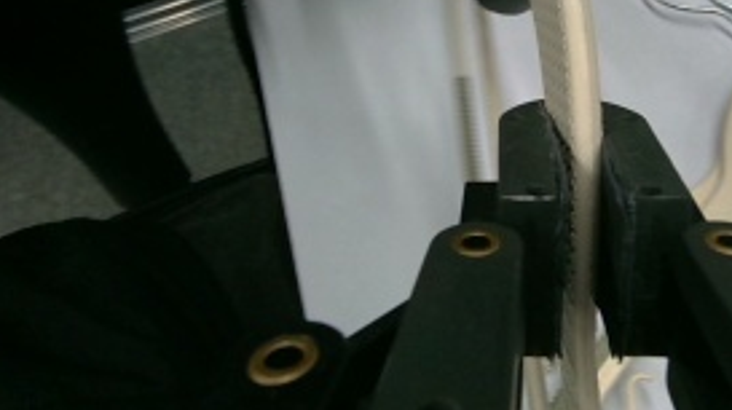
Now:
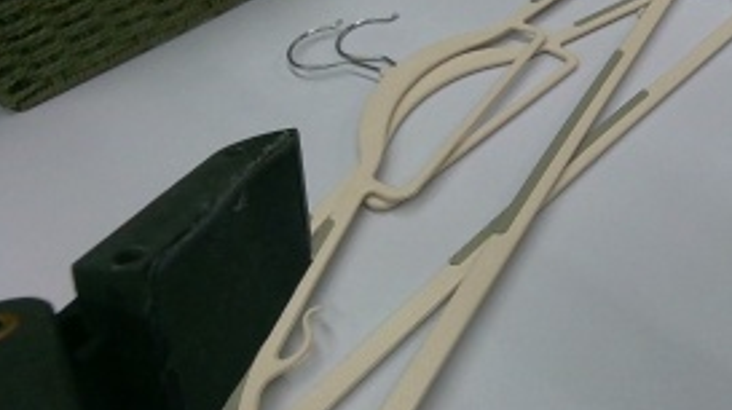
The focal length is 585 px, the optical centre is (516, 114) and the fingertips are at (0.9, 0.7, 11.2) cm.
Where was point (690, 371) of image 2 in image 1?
out of view
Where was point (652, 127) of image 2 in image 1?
out of view
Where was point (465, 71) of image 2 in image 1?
out of view
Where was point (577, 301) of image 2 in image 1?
out of view
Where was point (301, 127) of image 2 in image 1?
[648, 92]
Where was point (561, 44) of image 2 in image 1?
out of view
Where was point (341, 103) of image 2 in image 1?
[701, 69]
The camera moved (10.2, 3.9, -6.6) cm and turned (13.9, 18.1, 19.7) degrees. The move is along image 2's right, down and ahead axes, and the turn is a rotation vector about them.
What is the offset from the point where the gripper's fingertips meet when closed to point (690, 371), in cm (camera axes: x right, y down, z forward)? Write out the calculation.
In image 1: out of view, so can't triangulate
Depth by eye ≈ 21.4 cm
Right of the camera = (x - centre x) * depth / focal length = (690 - 516) * 21.4 / 585 = 6.4 cm
Down from the camera = (y - centre y) * depth / focal length = (371 - 114) * 21.4 / 585 = 9.4 cm
From the fingertips = (right, down, depth) - fingertips = (6.4, 9.4, 21.4) - (0.9, 0.7, 11.2) = (5.5, 8.7, 10.2) cm
If I closed now, would that point be between the fingertips? no
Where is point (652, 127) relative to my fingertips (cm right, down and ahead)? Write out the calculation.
In image 1: out of view, so can't triangulate
Depth by eye ≈ 30.9 cm
Right of the camera = (x - centre x) * depth / focal length = (652 - 516) * 30.9 / 585 = 7.2 cm
Down from the camera = (y - centre y) * depth / focal length = (127 - 114) * 30.9 / 585 = 0.7 cm
From the fingertips = (right, down, depth) - fingertips = (7.2, 0.7, 30.9) - (0.9, 0.7, 11.2) = (6.3, 0.0, 19.7) cm
If I closed now, would that point be between the fingertips? no
